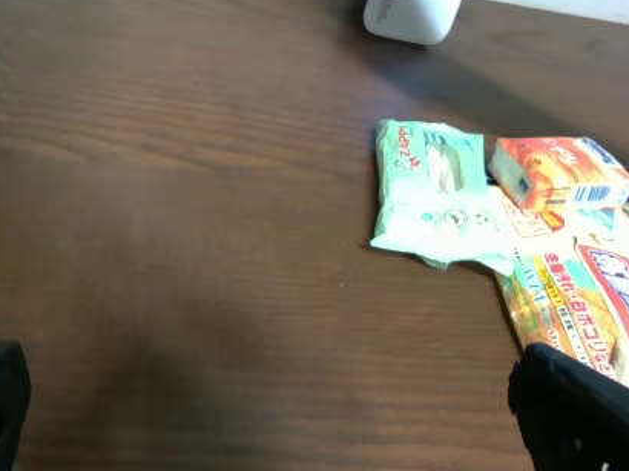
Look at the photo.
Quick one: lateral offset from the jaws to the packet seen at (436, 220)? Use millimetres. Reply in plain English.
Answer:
With respect to the gripper tips, the lateral displacement of the packet seen at (436, 220) is 101 millimetres right.
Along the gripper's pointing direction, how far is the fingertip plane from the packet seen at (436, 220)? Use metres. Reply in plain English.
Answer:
Ignoring sideways offset, the packet seen at (436, 220) is ahead of the fingertips along the tool axis by 0.187 metres.
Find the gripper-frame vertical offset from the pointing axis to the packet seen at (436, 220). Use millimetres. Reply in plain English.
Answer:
The up/down offset of the packet seen at (436, 220) from the tool axis, in the gripper's frame, is 69 millimetres down.
